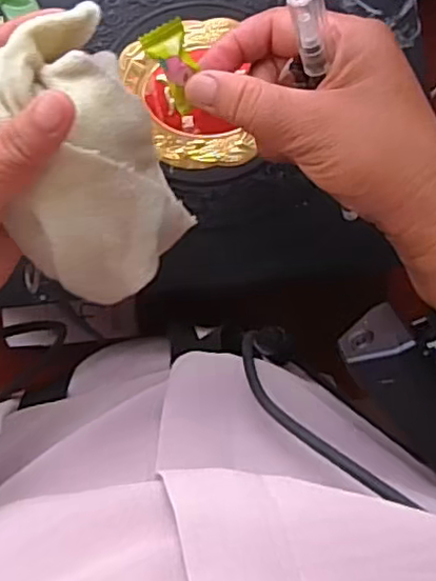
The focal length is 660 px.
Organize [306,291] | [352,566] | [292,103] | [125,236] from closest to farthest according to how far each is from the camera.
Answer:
[352,566]
[292,103]
[125,236]
[306,291]

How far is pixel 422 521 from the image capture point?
205 mm

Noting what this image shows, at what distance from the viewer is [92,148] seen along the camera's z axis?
0.26 meters

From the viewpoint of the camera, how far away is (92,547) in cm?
22.7

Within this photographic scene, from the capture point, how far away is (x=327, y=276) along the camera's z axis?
409mm

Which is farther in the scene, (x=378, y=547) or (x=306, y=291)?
(x=306, y=291)

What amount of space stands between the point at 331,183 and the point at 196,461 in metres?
0.12

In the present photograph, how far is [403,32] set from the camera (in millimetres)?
403

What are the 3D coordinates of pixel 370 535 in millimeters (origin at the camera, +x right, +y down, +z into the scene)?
(41, 63, 205)

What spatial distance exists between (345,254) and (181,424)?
0.15 metres

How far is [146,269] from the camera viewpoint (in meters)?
0.31

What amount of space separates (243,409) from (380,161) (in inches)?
4.93

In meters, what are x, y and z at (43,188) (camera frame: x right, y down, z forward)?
(-0.070, -0.041, 0.258)

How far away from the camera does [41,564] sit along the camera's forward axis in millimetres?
229

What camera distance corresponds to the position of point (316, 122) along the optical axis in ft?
0.84

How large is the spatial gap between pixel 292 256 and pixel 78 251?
0.545 ft

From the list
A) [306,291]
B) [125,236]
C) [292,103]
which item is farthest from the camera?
[306,291]

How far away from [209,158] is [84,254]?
0.464 ft

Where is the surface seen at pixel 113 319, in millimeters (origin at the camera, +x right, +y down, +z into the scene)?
(-77, 18, 496)

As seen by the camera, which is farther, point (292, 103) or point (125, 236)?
point (125, 236)

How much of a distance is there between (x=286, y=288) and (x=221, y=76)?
0.18m

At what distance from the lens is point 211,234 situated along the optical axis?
0.41m

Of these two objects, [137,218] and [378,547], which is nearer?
[378,547]
